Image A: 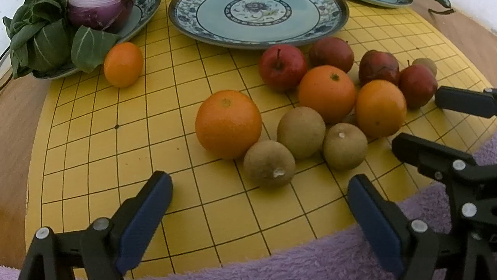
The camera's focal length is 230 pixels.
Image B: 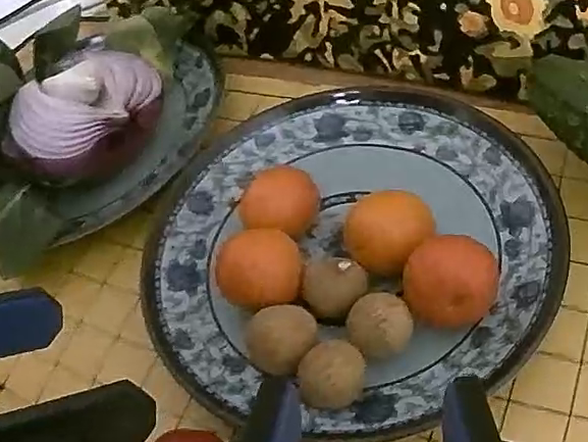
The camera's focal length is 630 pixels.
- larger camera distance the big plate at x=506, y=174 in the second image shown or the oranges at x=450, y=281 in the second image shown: The big plate
